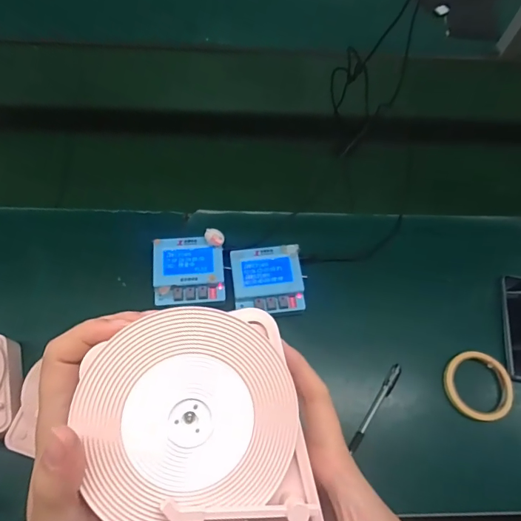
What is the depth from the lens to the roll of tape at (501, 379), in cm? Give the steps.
Edges: (478, 351), (478, 421)
Physical span parallel to the image plane ~ 10.0 cm
Span in the image = 421 - 351 = 70 px
Focal length ~ 420 px
Depth = focal length * physical span / span in the image = 420 * 10.0 / 70 = 60.0 cm
